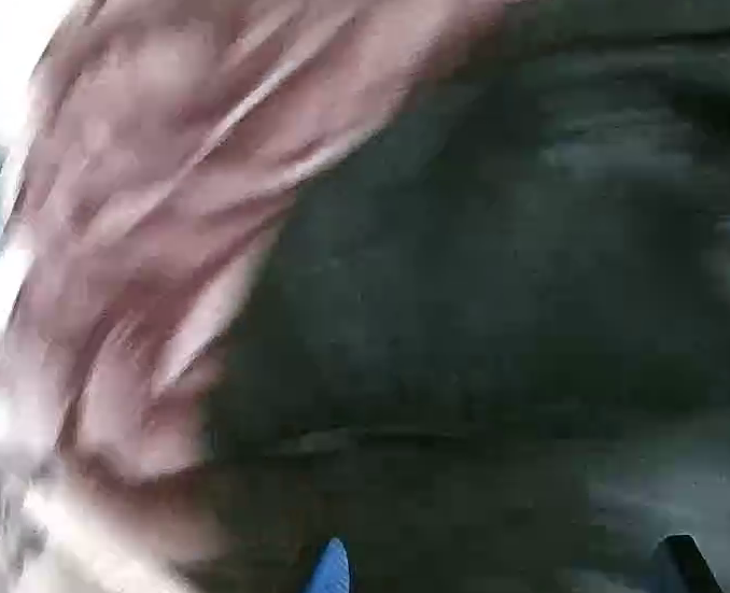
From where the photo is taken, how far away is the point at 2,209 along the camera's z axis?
0.23 meters

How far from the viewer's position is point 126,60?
0.624 ft

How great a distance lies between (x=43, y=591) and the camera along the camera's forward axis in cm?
20.5

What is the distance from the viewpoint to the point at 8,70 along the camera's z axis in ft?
0.77

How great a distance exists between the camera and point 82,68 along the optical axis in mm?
203

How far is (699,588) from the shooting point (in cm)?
7.8
